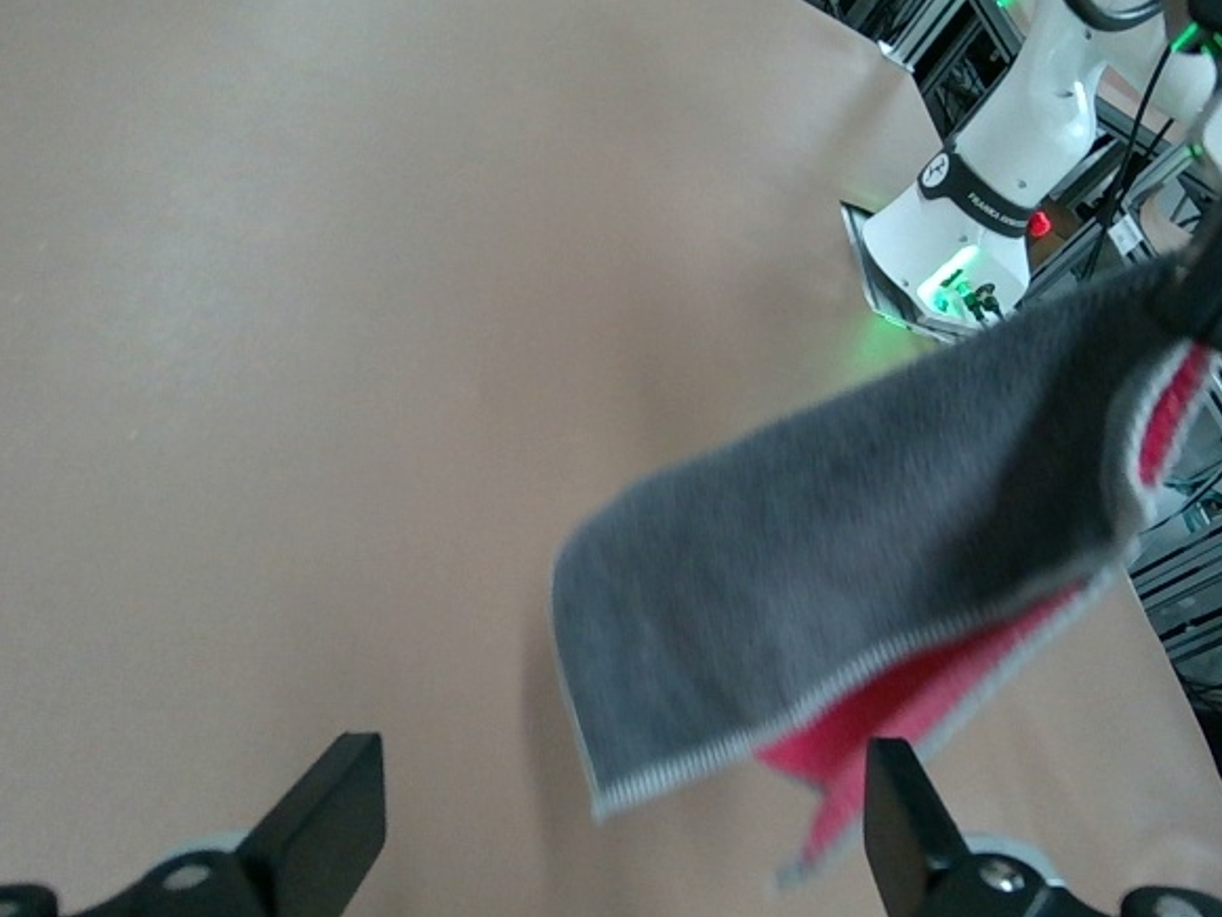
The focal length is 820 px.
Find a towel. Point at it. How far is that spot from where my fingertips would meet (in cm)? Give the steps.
Where the fingertips would meet: at (628, 750), depth ≈ 16.4 cm
Towel: at (829, 581), depth ≈ 25.1 cm
Forward = object depth - fingertip depth = 25.1 - 16.4 = 8.7 cm
Right of the fingertips ≈ 5.7 cm
Down from the fingertips ≈ -1.9 cm
Total distance = √(forward² + right² + down²) = √(8.7² + 5.7² + (-1.9)²) = 10.6 cm
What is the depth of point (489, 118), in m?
0.724
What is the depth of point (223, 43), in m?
0.609
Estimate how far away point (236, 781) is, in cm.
34.8
